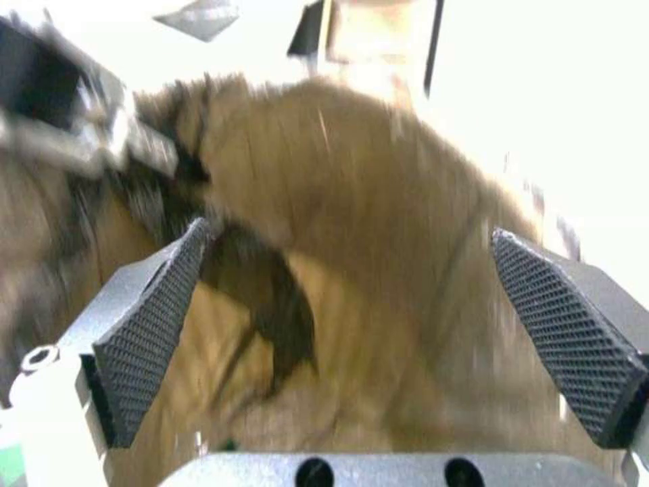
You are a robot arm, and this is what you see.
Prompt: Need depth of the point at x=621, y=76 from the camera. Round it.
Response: 65 centimetres, roughly.

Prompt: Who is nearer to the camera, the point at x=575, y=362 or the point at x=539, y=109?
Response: Looks like the point at x=575, y=362.

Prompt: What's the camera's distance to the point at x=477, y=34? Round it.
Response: Roughly 81 centimetres from the viewpoint.

